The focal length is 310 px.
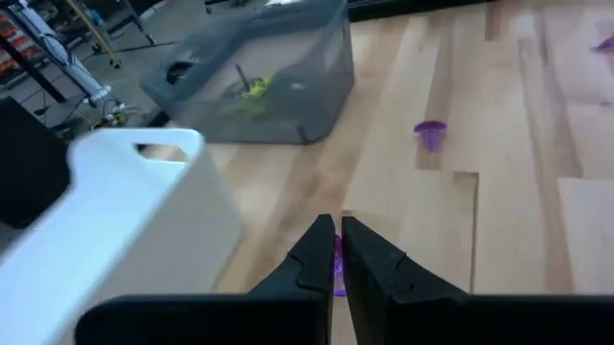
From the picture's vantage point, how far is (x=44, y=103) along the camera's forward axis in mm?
3020

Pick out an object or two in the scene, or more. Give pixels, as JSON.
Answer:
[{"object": "small purple trinket", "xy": [338, 273]}]

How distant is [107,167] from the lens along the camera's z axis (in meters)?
0.254

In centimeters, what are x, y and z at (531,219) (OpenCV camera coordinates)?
(12.9, 2.6, 17.9)

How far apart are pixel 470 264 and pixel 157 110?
38.7 centimetres

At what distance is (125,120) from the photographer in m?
2.516

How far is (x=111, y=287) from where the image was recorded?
141 mm

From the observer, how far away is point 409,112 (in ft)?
0.907

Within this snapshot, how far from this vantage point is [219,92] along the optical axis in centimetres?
40.7

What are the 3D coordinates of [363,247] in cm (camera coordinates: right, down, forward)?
(1.4, 1.9, 8.0)

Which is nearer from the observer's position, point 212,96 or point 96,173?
point 96,173

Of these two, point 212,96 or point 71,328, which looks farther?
point 212,96

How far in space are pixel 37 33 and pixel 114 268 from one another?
11.344ft

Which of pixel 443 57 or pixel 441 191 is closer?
pixel 441 191

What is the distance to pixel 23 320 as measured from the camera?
216 millimetres

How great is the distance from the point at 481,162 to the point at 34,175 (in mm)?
2440

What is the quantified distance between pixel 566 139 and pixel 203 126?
1.004 feet

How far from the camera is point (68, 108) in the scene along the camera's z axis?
282.9 centimetres
